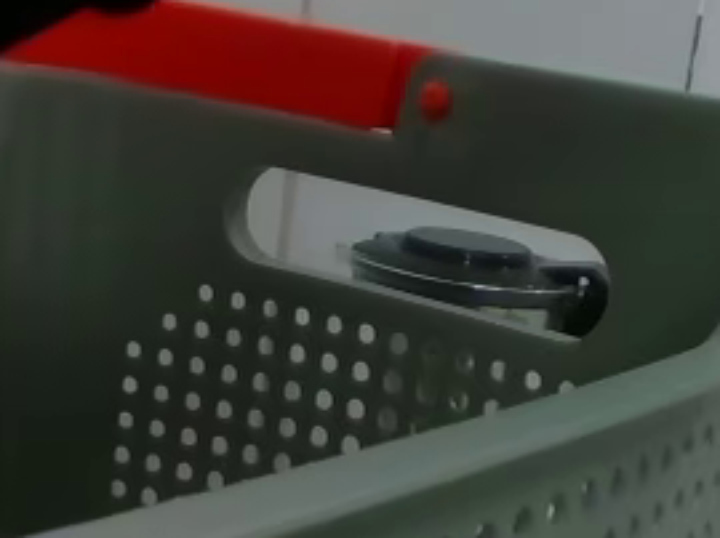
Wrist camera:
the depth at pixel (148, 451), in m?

0.454

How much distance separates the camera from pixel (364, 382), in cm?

42.3

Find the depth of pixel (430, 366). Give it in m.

0.412

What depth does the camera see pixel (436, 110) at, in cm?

40.7

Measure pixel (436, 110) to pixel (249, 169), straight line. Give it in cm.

5.9

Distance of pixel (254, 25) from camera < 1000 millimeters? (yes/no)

yes

